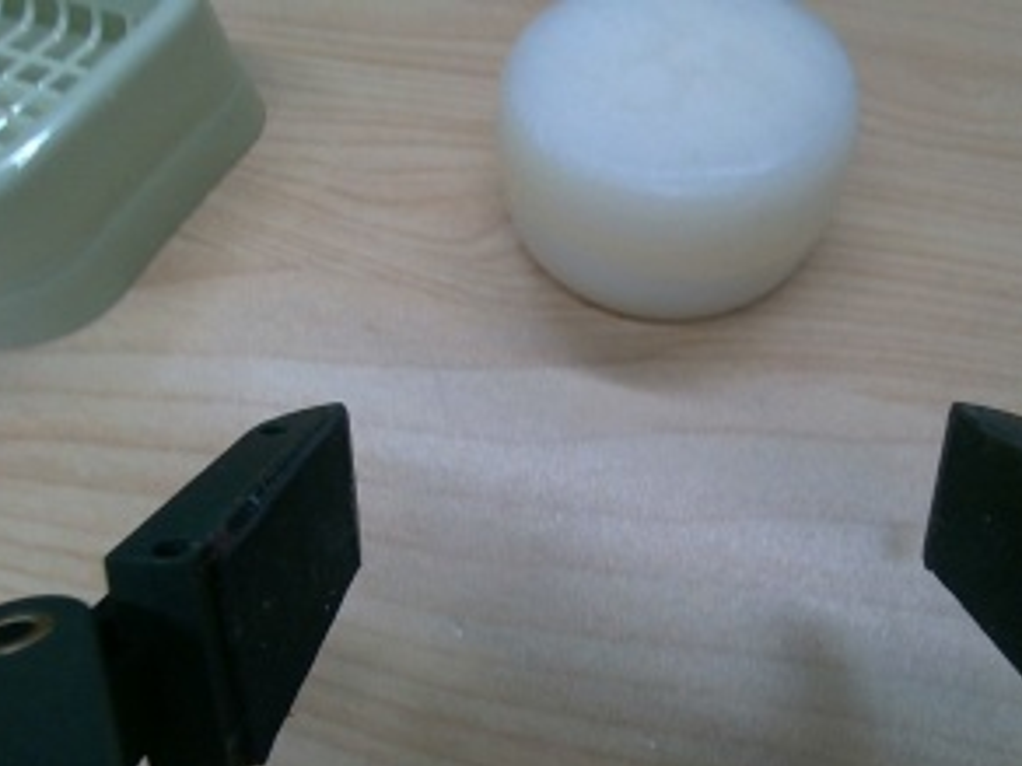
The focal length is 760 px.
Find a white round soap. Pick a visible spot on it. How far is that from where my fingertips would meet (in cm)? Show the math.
Where the fingertips would meet: at (640, 463), depth ~ 11.2 cm
White round soap: at (680, 148), depth ~ 12.4 cm
Forward = object depth - fingertip depth = 12.4 - 11.2 = 1.2 cm
Right of the fingertips ~ 0.8 cm
Down from the fingertips ~ -5.1 cm
Distance = sqrt(forward**2 + right**2 + down**2) = sqrt(1.2**2 + 0.8**2 + (-5.1)**2) = 5.3 cm
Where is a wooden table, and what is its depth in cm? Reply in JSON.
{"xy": [680, 526], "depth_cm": 12.9}
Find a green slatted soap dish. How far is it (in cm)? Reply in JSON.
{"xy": [33, 159], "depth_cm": 13.2}
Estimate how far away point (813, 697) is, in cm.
11.6
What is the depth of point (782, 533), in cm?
12.9
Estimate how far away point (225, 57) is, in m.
0.17
